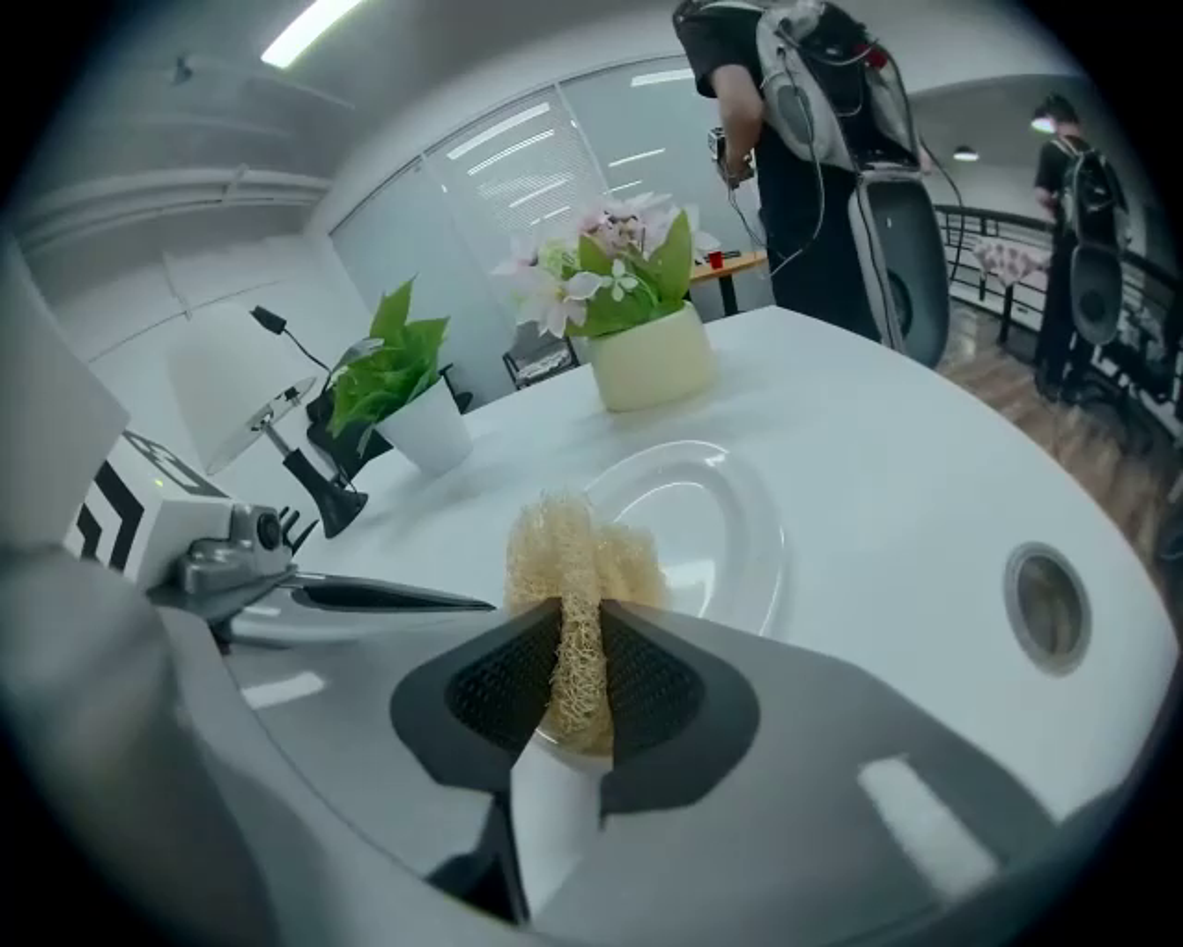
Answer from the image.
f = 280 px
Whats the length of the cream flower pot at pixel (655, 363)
From one end to the other, the cream flower pot at pixel (655, 363) is roughly 11 centimeters.
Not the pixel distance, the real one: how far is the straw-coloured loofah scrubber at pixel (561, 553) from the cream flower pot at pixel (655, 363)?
Straight-line distance, the straw-coloured loofah scrubber at pixel (561, 553) to the cream flower pot at pixel (655, 363): 19 centimeters.
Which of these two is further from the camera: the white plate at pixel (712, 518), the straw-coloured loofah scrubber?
Of the white plate at pixel (712, 518) and the straw-coloured loofah scrubber, the one farther from the camera is the white plate.
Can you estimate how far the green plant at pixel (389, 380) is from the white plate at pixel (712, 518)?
The vector from the white plate at pixel (712, 518) to the green plant at pixel (389, 380) has a length of 32 centimeters.
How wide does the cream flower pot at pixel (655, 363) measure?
The width of the cream flower pot at pixel (655, 363) is 7 centimeters.
